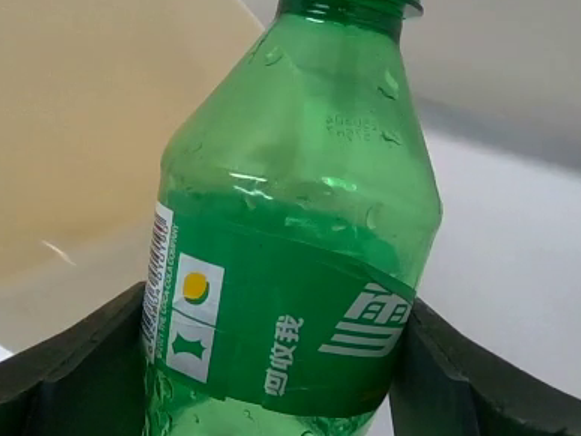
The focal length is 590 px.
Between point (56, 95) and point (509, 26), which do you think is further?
point (509, 26)

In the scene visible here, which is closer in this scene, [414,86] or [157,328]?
[157,328]

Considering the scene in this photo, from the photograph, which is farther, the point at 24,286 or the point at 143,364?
the point at 24,286

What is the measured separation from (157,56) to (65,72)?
2.50 inches

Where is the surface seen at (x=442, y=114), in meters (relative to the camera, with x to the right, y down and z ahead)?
(0.161, -0.110, 0.624)

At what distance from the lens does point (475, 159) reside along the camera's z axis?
0.592m

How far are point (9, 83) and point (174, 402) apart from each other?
34.7cm

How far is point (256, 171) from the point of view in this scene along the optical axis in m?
0.104

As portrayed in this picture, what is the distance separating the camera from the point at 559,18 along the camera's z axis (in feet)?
1.610

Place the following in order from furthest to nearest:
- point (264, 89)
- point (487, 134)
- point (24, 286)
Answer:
point (487, 134) → point (24, 286) → point (264, 89)

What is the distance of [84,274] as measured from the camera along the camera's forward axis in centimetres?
25.3

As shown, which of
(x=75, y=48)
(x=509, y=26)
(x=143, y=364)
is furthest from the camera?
(x=509, y=26)

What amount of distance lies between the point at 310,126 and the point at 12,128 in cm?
35.5

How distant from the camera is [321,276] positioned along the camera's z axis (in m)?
0.103

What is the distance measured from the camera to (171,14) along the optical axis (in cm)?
38.7

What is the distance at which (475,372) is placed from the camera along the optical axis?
0.303ft

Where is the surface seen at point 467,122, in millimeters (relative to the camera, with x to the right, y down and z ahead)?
(187, -101, 618)

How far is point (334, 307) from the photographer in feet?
0.345

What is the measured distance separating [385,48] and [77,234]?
1.452ft

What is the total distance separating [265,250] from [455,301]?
1.430ft

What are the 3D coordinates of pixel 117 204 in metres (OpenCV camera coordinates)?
(-0.149, -0.012, 0.507)

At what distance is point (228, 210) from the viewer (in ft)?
0.342

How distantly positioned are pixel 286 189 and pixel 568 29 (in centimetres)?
48.4
